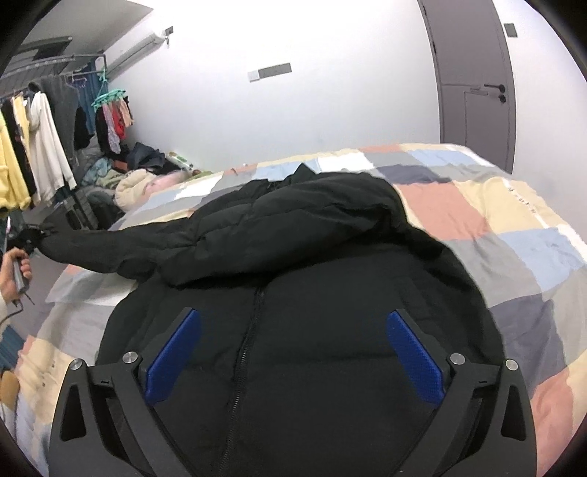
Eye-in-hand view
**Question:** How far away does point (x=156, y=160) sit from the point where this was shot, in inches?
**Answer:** 63.6 in

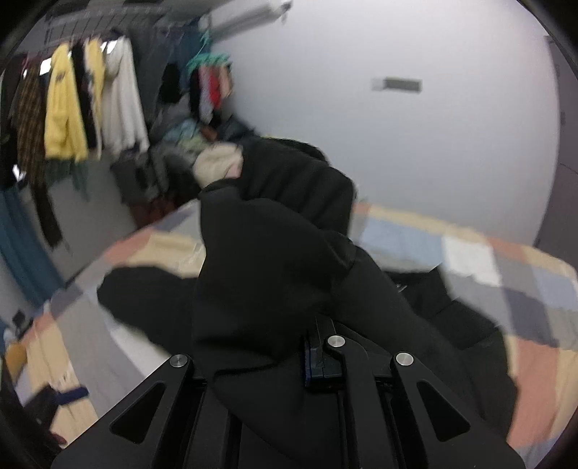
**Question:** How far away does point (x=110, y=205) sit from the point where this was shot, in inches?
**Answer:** 60.0 in

